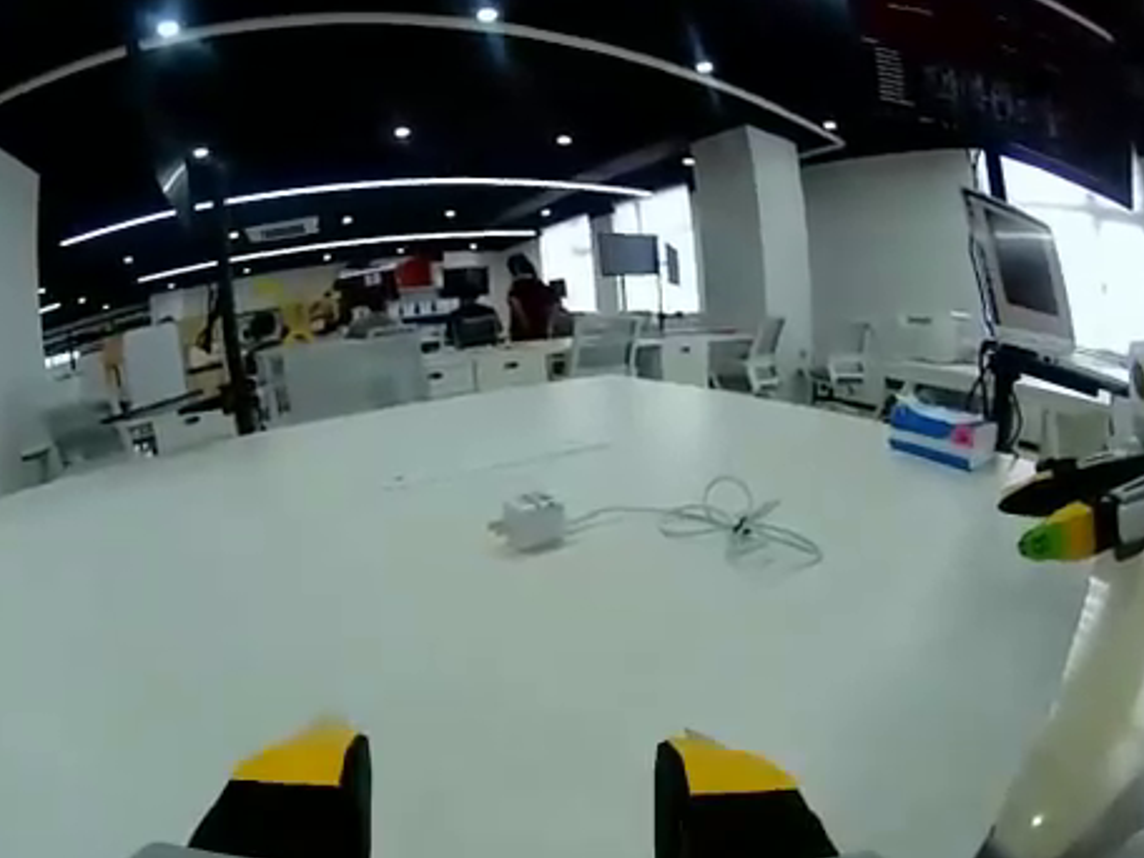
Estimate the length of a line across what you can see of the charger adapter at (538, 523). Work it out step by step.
Real size ≈ 5.6 cm
Endpoints: (492, 523), (565, 523)
Size in pixels = 565 − 492 = 73 px
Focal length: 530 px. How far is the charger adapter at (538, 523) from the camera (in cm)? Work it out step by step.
Depth = focal length × real size / size in pixels = 530 × 5.6 / 73 = 40.7 cm
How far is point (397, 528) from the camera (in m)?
0.486
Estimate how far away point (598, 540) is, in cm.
41.7
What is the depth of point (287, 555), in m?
0.444
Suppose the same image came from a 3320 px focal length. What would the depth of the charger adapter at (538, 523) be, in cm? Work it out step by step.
Depth = focal length × real size / size in pixels = 3320 × 5.6 / 73 = 254.7 cm
